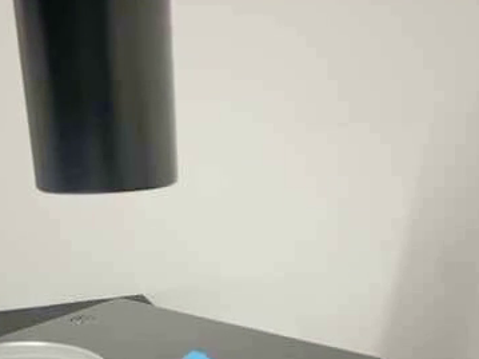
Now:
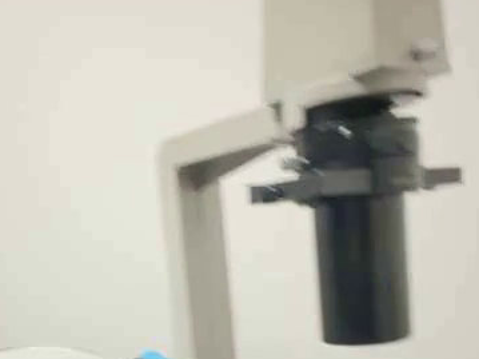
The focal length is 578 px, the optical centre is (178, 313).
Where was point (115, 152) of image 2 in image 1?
out of view
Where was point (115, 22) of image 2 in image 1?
out of view
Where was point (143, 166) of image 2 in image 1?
out of view
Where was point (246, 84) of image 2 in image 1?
out of view
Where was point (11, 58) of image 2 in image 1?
out of view
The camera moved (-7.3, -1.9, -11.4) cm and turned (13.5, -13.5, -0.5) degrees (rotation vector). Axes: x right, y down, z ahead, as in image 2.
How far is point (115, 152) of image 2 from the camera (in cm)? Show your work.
Match in image 1: out of view, so can't triangulate
Estimated depth ~ 93.4 cm
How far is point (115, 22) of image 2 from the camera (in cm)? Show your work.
Match in image 1: out of view, so can't triangulate
Estimated depth ~ 88.8 cm
